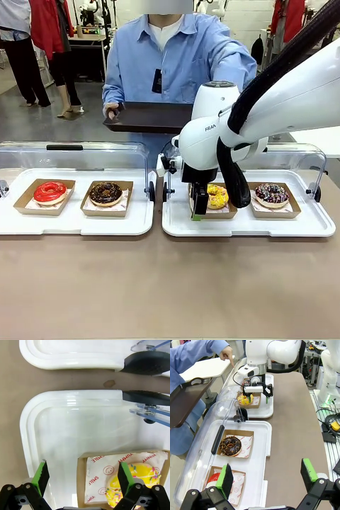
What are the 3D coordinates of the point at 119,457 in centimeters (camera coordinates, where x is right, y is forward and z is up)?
(5.4, 18.8, -4.9)

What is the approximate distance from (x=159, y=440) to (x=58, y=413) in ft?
0.538

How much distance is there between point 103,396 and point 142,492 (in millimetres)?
107

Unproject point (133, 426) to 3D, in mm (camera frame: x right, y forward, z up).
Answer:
(70, 176, -2)

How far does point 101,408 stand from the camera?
0.165m

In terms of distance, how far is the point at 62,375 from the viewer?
0.161 meters

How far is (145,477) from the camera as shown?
160 millimetres

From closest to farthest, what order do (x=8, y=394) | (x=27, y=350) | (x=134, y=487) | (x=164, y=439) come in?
1. (x=134, y=487)
2. (x=27, y=350)
3. (x=8, y=394)
4. (x=164, y=439)

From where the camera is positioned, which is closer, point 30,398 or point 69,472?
point 30,398

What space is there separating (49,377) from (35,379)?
0.062ft

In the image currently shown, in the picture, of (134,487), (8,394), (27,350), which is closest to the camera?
(134,487)

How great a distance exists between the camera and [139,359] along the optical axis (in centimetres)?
10.5

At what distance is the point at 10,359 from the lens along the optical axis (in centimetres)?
15.0

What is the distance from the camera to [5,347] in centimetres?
14.3

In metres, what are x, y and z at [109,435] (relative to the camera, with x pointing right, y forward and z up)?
(0.035, 0.177, -0.014)

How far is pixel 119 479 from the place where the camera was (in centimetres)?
12.5

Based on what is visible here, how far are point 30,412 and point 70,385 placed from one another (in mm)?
63

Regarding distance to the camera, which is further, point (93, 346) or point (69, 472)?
point (69, 472)

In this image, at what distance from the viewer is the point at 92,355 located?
0.441ft

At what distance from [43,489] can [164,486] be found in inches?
9.59

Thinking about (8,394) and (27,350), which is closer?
(27,350)

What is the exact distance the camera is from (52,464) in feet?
0.610
